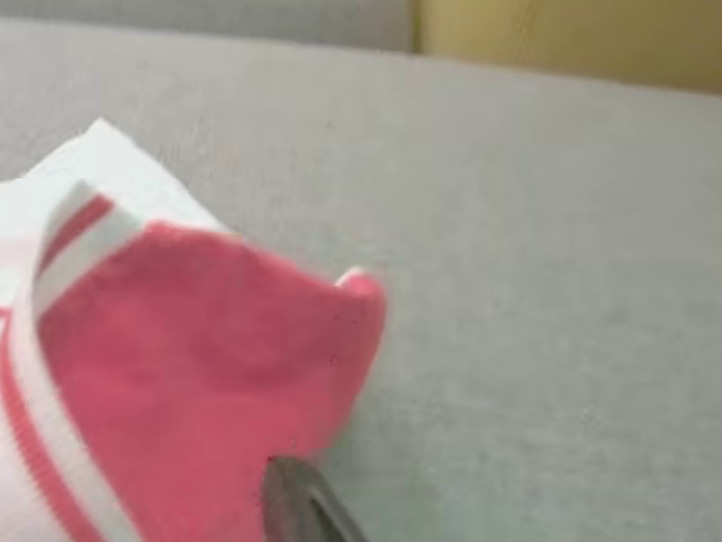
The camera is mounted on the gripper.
[request] Of the two, the point at (x=372, y=233) and the point at (x=302, y=401), which is closest to the camera?
[reply] The point at (x=302, y=401) is nearer the lens.
[request] Is the collar at (x=81, y=539) less than 0.2 m out from the lens?
[reply] yep
[request] how much deeper in the frame is the point at (x=239, y=71) than the point at (x=697, y=356)
[reply] The gap is 0.075 m.
[request] Give the depth of the point at (x=515, y=238) relative to the camera.
[reply] Estimated at 0.276 m.
[request] At what distance from the camera does the point at (x=374, y=312) appear?
[reply] 0.174 m or so.
